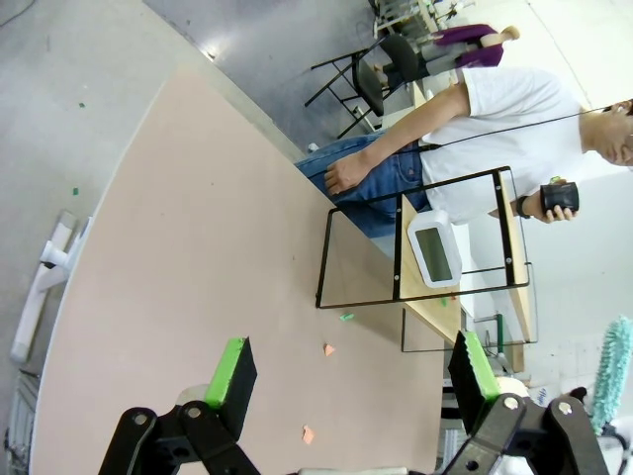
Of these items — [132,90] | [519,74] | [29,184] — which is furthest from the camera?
[132,90]

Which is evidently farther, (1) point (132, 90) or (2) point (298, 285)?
(1) point (132, 90)

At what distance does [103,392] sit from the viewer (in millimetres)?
302

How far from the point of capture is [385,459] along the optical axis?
2.458 feet

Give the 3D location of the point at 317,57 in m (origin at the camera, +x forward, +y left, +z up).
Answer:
(2.803, -0.013, 1.586)

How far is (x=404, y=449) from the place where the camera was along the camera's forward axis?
84.0 centimetres

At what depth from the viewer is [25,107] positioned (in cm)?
90.6

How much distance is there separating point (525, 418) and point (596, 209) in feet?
9.988

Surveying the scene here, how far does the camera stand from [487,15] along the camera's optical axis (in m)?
3.205

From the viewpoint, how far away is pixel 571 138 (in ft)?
2.279

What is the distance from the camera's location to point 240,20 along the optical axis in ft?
6.574

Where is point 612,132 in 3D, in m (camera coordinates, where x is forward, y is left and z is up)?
(0.600, -0.689, 0.258)

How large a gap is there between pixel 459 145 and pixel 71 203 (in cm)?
123.0

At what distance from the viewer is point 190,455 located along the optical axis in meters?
0.090

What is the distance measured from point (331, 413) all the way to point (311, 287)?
239 millimetres

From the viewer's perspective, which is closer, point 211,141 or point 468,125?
point 211,141

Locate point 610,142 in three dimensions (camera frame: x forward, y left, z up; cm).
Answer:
(61.2, -68.9, 23.6)

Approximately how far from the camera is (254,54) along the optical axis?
6.803ft

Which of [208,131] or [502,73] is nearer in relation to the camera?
[208,131]

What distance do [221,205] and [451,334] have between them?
57.1 cm

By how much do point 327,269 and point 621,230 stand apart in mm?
2871

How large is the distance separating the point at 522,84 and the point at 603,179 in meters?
2.333

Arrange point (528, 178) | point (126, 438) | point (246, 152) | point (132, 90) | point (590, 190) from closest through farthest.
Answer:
point (126, 438)
point (246, 152)
point (528, 178)
point (132, 90)
point (590, 190)
